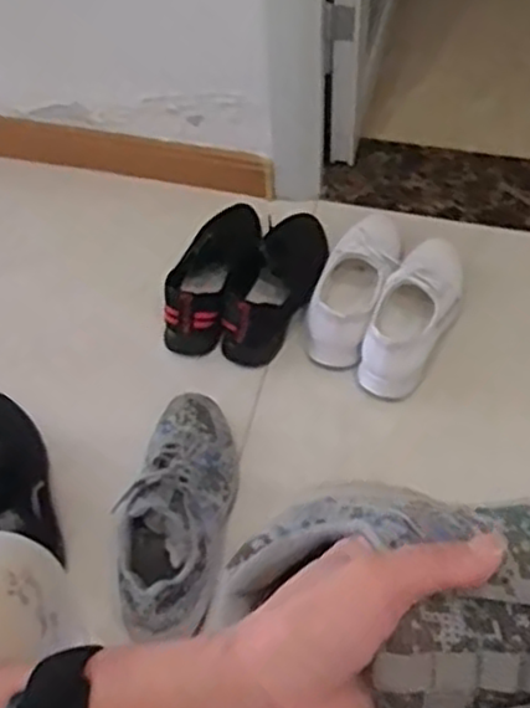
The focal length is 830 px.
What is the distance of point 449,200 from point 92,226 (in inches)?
21.29

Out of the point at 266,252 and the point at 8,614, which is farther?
the point at 266,252

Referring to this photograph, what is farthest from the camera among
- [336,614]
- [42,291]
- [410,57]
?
[410,57]

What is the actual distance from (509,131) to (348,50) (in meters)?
0.419

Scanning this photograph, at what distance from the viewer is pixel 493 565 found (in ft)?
1.118

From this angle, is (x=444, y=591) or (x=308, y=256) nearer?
(x=444, y=591)

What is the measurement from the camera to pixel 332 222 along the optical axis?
1.197 m

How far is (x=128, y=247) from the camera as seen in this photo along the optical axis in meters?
1.195

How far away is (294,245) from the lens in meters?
1.133

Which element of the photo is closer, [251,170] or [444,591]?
[444,591]

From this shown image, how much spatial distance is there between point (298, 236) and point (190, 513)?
44.1 cm

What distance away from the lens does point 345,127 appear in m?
1.235

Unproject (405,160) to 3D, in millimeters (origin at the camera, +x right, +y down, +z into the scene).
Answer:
(220, -304, 1272)

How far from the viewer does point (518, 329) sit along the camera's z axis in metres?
1.124

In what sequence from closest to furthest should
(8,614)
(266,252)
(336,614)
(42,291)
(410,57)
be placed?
(336,614) < (8,614) < (266,252) < (42,291) < (410,57)

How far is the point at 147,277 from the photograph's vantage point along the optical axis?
1148 millimetres

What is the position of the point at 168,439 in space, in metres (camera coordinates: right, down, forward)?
(-0.111, 0.096, 0.954)

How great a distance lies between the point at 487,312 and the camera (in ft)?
3.707

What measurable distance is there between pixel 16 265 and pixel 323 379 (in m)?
0.499

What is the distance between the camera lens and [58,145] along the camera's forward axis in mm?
1331

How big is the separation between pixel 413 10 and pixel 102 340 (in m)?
0.947

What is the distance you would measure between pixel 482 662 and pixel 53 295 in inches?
37.54

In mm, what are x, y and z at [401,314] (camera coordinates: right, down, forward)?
(174, -51, 1051)
